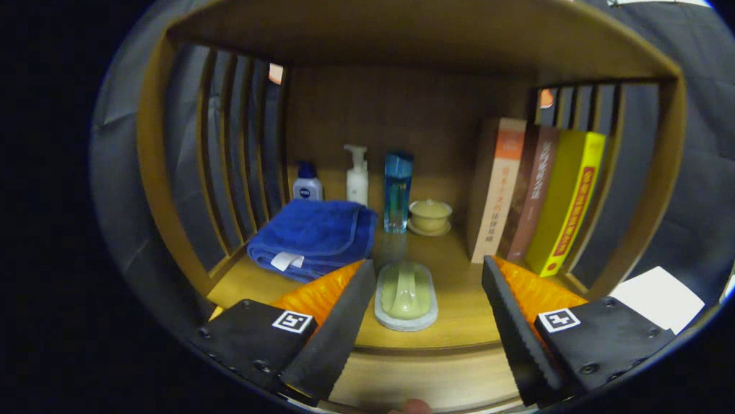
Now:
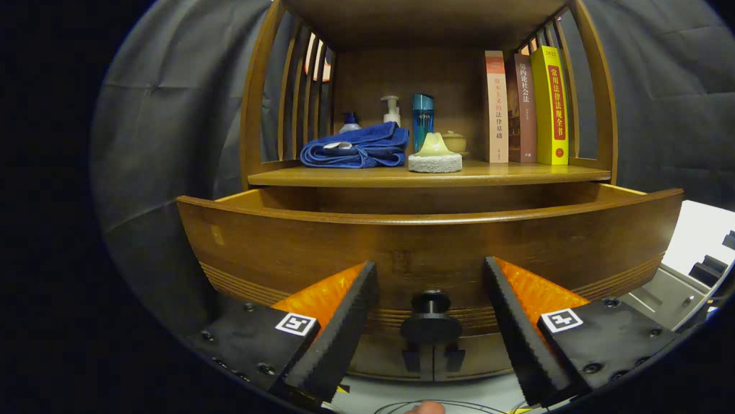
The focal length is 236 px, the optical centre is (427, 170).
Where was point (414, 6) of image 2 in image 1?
[401, 26]
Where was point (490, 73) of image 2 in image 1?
[500, 157]
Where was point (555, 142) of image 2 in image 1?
[552, 258]
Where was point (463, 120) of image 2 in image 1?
[448, 181]
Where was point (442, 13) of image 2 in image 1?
[448, 41]
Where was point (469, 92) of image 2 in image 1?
[461, 147]
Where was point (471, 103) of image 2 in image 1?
[461, 160]
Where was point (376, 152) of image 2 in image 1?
hidden
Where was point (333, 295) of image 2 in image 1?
on the gripper
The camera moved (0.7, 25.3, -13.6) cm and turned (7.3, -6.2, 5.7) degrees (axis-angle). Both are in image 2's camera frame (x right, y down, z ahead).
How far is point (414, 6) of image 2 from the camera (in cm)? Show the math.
Match in image 1: (401, 26)
Lens distortion: too large to triangulate
Estimated depth ~ 40.5 cm
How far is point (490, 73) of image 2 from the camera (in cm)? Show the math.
Match in image 1: (500, 157)
Lens distortion: too large to triangulate
Estimated depth ~ 46.7 cm
